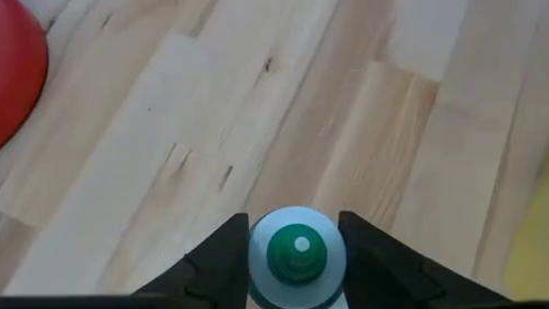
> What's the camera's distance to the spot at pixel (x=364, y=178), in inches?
7.9in
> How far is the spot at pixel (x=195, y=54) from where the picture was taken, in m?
0.234m
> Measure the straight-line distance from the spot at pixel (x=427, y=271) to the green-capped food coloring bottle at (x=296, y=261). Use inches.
1.3in
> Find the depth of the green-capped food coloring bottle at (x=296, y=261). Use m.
0.090m
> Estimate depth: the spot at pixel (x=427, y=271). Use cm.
6.8cm
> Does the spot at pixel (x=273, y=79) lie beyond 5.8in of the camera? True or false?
True
